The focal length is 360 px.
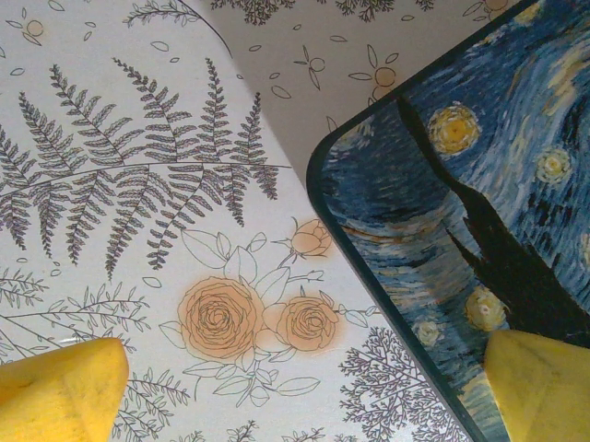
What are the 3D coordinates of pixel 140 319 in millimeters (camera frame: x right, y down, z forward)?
(-75, 47, 169)

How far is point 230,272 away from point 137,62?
0.351ft

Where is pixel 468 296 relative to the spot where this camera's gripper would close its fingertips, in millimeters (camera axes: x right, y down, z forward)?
(46, -13, 6)

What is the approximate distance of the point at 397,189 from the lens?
10.4 cm

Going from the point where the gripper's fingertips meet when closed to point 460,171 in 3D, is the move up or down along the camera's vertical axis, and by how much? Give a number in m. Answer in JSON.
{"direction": "up", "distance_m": 0.048}

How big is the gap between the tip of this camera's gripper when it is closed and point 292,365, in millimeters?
83

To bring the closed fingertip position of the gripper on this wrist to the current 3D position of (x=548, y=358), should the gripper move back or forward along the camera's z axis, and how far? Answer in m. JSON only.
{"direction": "back", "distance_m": 0.020}

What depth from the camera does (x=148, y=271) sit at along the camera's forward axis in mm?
169

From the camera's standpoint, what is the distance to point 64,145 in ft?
0.549

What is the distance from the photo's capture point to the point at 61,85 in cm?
16.6

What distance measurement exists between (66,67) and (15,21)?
31 millimetres

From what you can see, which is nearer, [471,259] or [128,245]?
[471,259]

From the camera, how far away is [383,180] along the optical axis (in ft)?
0.341

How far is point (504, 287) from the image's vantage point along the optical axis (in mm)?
99

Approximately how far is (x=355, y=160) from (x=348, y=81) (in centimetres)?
7.6

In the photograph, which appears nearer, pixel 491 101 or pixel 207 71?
pixel 491 101

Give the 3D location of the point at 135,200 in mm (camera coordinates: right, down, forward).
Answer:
(-76, -10, 168)

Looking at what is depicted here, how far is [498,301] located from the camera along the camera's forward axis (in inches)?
3.91

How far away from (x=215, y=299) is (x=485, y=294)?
0.116m

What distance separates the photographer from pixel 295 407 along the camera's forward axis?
0.170 m

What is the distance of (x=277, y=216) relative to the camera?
0.167 meters

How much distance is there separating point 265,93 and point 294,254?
7.6 centimetres

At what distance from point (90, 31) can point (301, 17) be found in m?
0.099

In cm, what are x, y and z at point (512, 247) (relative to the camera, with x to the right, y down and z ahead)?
(6.0, 0.7, 9.9)
